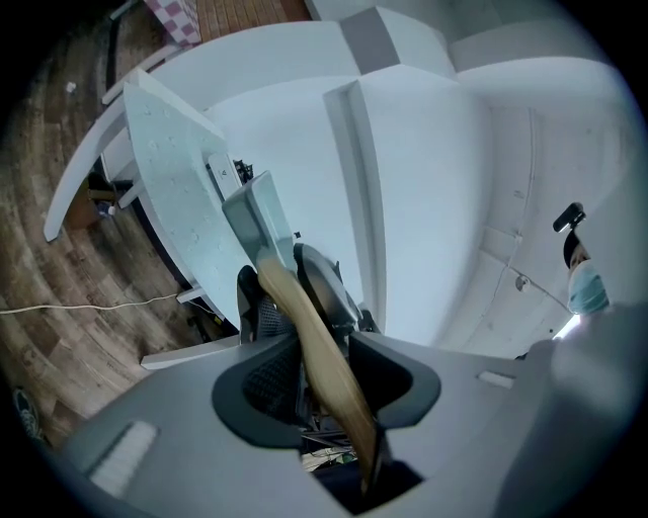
Where along the depth axis is the spot at pixel [443, 217], counting from the camera? -> 1048 millimetres.
Where along the depth axis is the spot at pixel [255, 167], counting from the camera? -> 701 millimetres.
Where along the depth axis is the spot at pixel [437, 136], counting from the camera? -> 702 millimetres.
Where along the depth axis is the spot at pixel [418, 253], counting from the camera? -> 1137 millimetres.
Where along the depth axis is the spot at pixel [416, 255], counting from the camera? -> 1142 millimetres.
